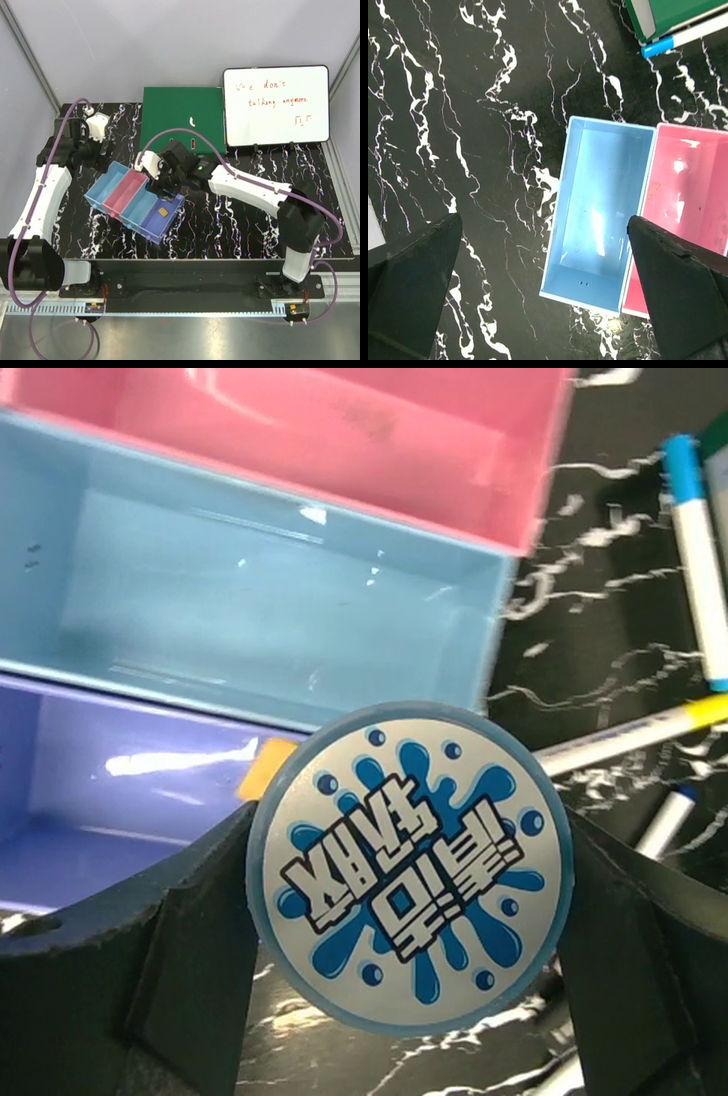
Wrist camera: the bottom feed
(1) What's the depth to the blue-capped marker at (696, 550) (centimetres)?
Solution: 27.1 centimetres
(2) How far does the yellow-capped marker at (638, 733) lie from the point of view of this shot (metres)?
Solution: 0.278 metres
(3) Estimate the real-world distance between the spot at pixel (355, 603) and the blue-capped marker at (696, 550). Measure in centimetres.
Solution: 16.5 centimetres
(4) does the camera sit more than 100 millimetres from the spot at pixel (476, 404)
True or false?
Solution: True
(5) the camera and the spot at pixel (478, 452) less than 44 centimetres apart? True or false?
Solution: True
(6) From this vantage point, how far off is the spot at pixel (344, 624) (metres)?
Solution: 0.266 metres
